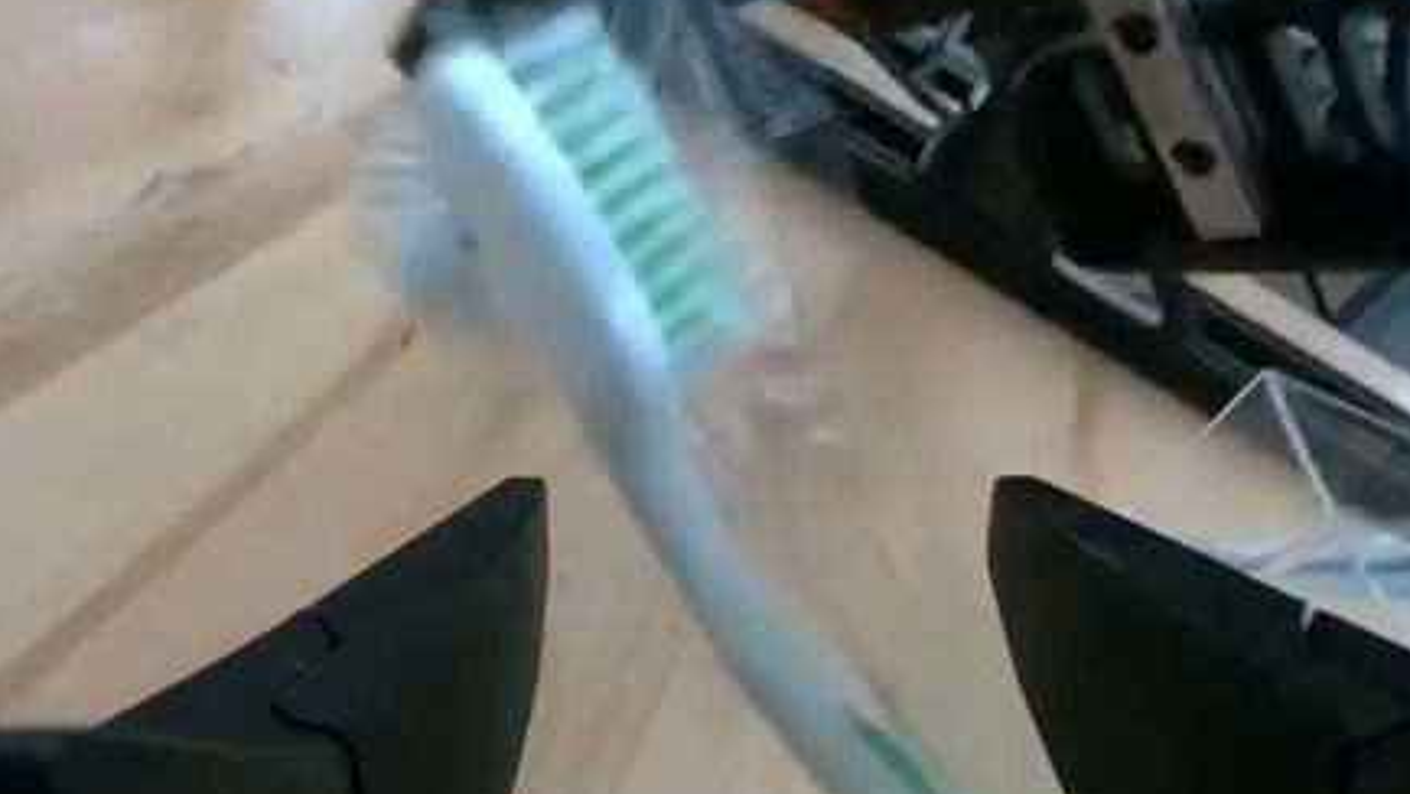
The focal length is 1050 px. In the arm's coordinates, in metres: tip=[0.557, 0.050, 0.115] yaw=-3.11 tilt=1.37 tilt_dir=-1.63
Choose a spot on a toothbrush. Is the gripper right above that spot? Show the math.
Toothbrush: at (555, 239)
Going straight down, the gripper lands: below the image
Offset right in the image ≈ -0.032 m
Offset up in the image ≈ -0.013 m (as if seen from straight overhead; perspective puts the point's pixel above the landing spot)
Image right, in the arm's axes = (cos(yaw), sin(yaw)) = (cos(-3.11), sin(-3.11)) = (-1.000, -0.032)
Image up, in the arm's axes = (-sin(yaw), cos(yaw)) = (0.032, -1.000)
Move = offset right × image right + offset up × image up = -0.032 × (-1.000, -0.032) + (-0.013) × (0.032, -1.000) = (0.032, 0.014) m
Goal = tip + move = (0.557, 0.050) + (0.032, 0.014) = (0.589, 0.064) m
Length of the move = √(0.032² + 0.014²) = 0.035 m
Lined up (within 0.02 m)? 0.035 ≥ 0.02, so no
